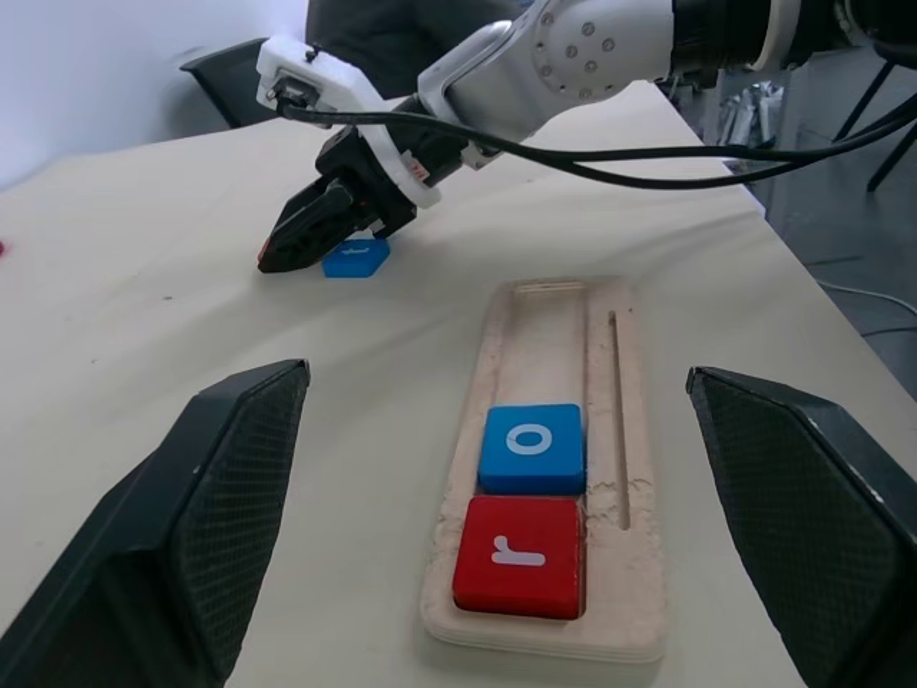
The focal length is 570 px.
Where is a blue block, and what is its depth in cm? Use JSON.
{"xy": [356, 257], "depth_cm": 31.0}
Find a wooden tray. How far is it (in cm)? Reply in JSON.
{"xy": [631, 475], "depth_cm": 15.8}
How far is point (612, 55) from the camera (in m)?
0.248
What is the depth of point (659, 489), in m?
0.166
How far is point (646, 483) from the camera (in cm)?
15.5
